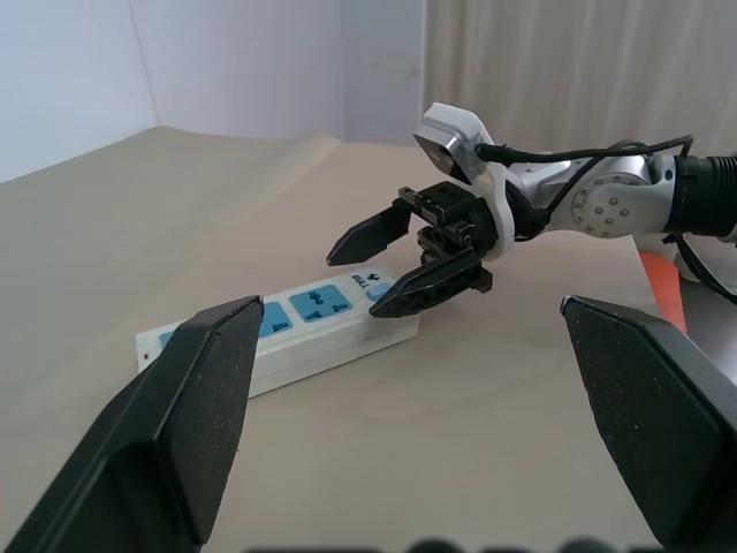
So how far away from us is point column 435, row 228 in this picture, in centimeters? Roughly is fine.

32 centimeters

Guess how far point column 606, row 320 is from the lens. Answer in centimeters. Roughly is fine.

9 centimeters

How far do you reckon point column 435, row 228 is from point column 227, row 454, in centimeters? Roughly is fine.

26 centimeters

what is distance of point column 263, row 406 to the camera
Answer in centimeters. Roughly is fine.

28 centimeters

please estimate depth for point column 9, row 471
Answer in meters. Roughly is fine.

0.25 meters

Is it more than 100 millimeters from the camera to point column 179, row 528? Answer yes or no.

no

